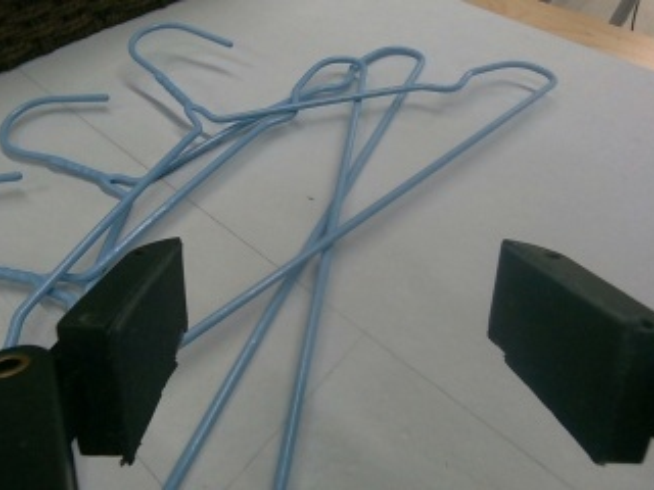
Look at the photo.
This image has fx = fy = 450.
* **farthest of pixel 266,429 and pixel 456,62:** pixel 456,62
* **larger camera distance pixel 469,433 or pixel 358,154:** pixel 358,154
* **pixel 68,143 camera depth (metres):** 0.24
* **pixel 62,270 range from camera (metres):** 0.19
